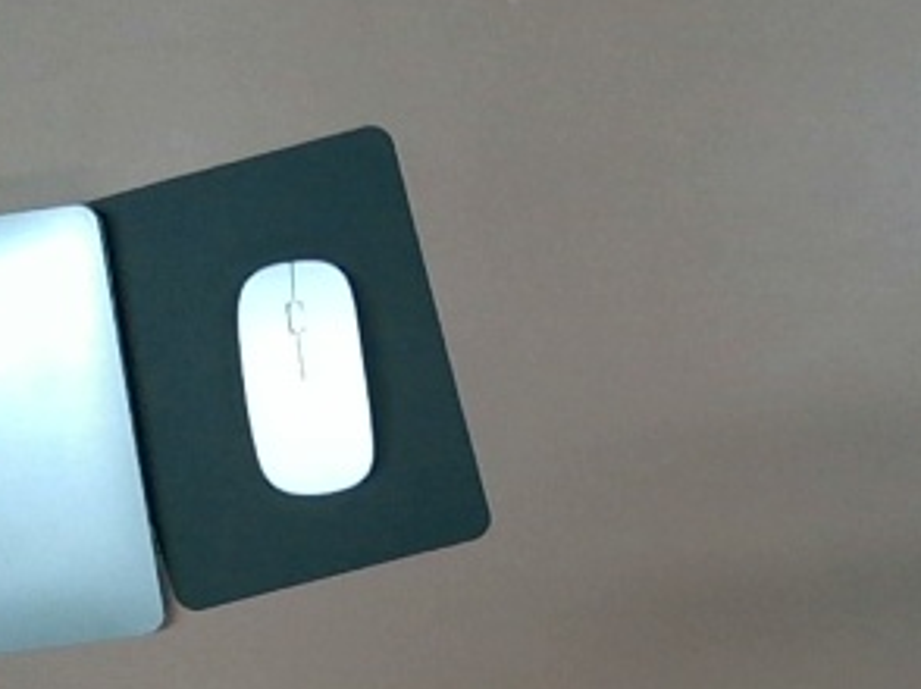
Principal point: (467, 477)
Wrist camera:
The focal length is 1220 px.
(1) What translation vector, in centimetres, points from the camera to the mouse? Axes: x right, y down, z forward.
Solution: (-8.3, -7.8, 58.1)
